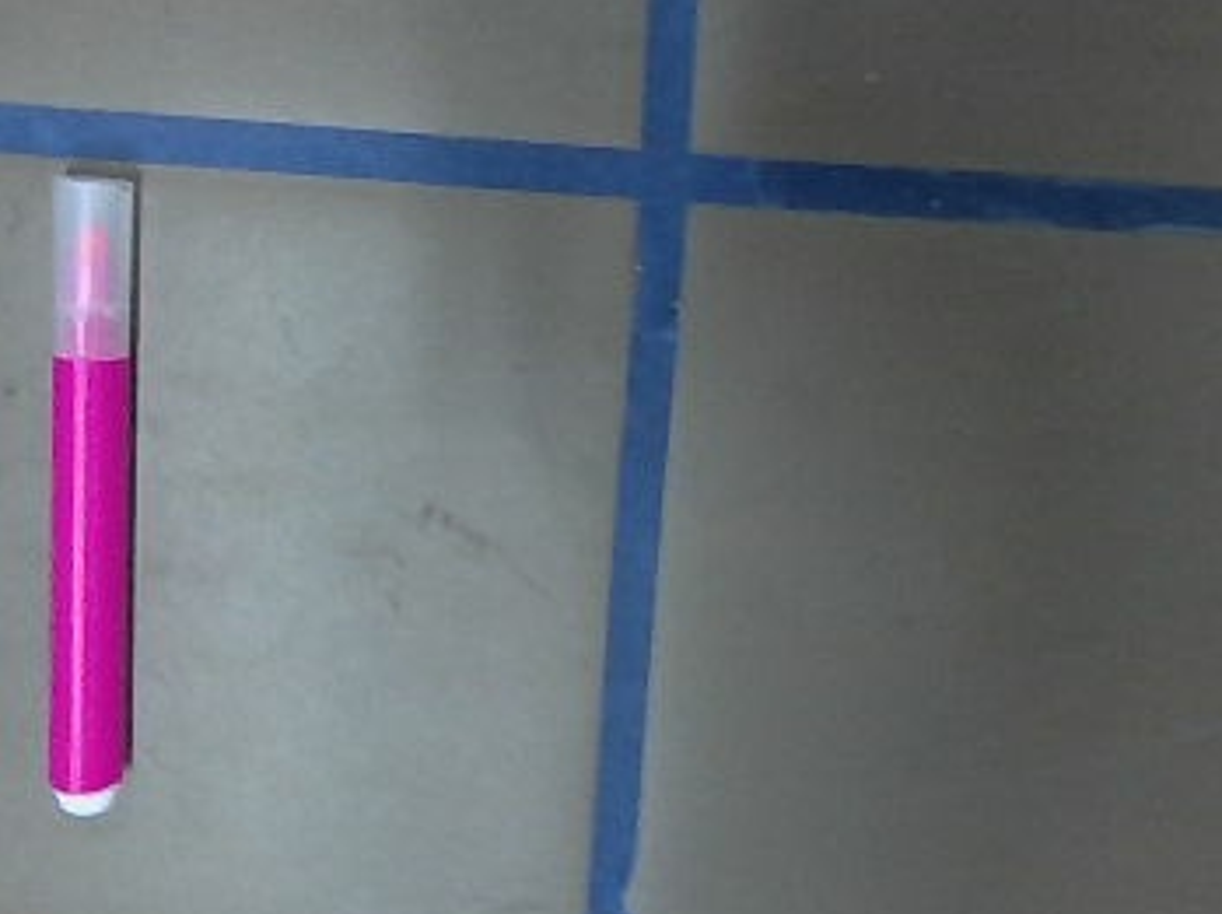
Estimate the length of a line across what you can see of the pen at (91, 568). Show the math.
Physical size ~ 13.4 cm
Edges: (90, 814), (95, 176)
Size in the image = sqrt((95 - 90)**2 + (814 - 176)**2) = 638 px
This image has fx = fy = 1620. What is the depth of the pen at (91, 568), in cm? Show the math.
Depth = focal length * physical size / size in the image = 1620 * 13.4 / 638 = 34.0 cm
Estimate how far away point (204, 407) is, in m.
0.34
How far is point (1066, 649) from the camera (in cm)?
34.6
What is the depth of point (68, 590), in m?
0.34
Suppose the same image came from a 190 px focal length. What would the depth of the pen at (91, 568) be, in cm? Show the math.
Depth = focal length * physical size / size in the image = 190 * 13.4 / 638 = 4.0 cm
